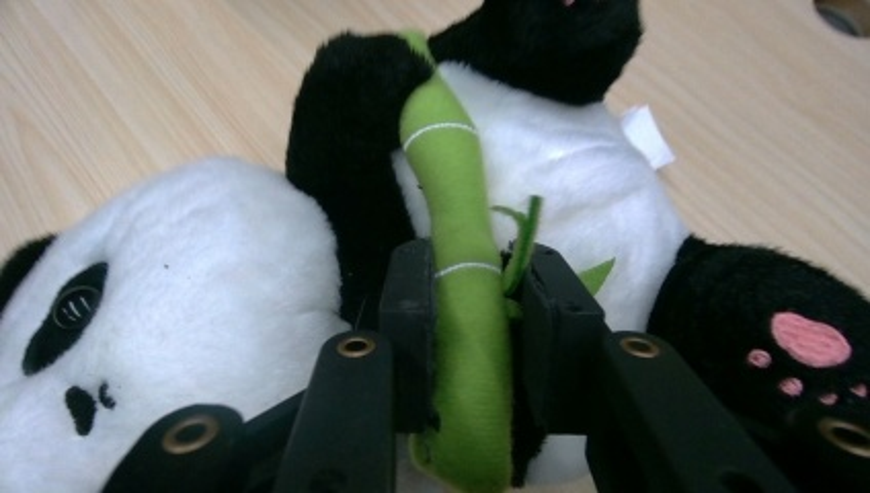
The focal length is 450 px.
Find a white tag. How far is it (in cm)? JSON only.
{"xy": [647, 132], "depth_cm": 25.0}
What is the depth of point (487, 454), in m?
0.081
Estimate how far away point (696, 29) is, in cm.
28.4
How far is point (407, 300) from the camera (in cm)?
7.3
